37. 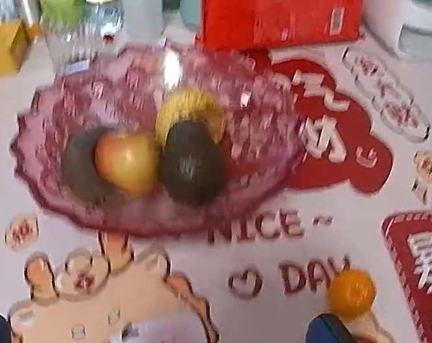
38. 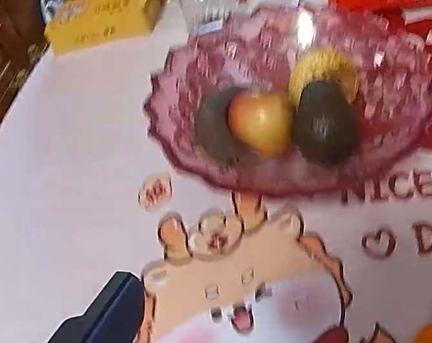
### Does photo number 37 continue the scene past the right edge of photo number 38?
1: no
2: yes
2: yes

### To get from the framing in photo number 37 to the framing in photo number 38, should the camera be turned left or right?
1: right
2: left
2: left

